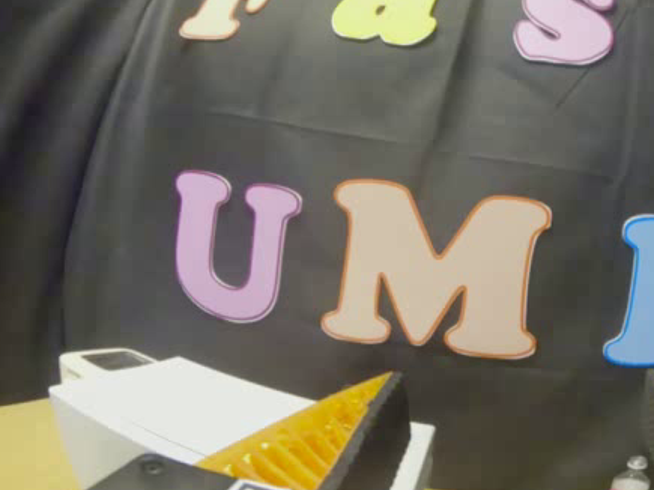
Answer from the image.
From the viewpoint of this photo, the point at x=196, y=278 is 95 centimeters away.
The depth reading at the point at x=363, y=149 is 86 centimeters.
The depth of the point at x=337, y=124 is 88 centimeters.
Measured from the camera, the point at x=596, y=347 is 72 centimeters away.
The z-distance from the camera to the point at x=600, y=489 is 71 centimeters.
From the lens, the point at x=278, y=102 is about 93 centimeters away.
